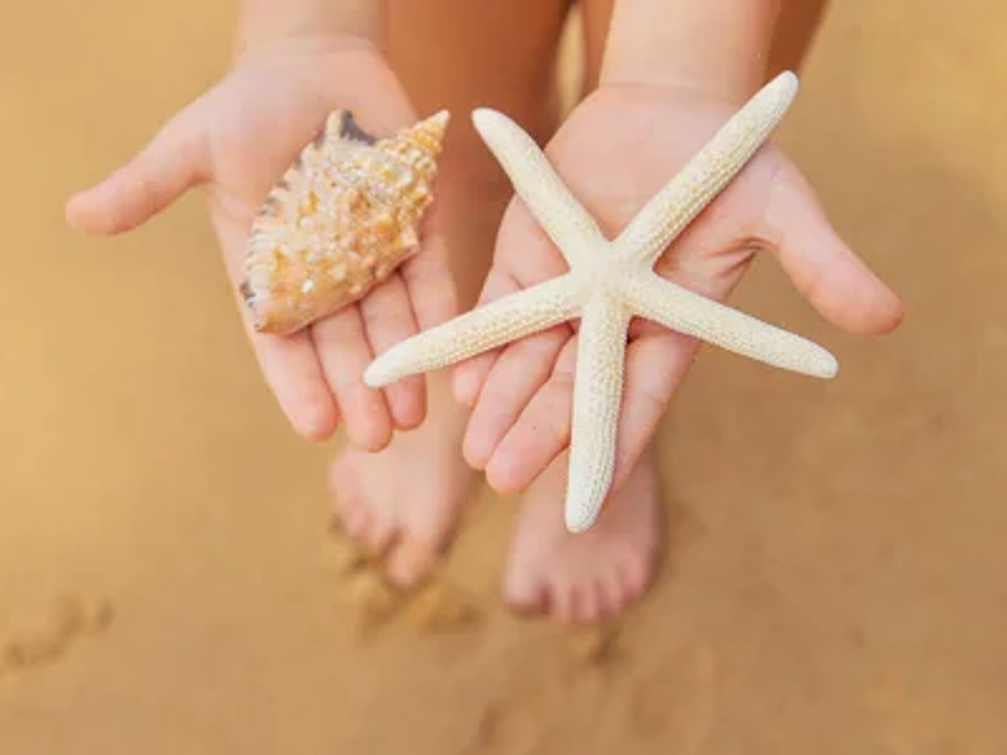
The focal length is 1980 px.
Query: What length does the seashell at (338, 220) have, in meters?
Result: Roughly 0.078 meters at its longest.
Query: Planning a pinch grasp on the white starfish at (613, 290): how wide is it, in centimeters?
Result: Something like 13.5 centimeters.
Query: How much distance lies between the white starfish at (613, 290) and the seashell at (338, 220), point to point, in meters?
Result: It's about 0.078 meters.
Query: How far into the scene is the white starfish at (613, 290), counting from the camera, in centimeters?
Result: Estimated at 51.6 centimeters.
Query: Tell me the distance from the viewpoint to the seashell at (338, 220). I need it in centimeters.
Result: Close to 54.1 centimeters.
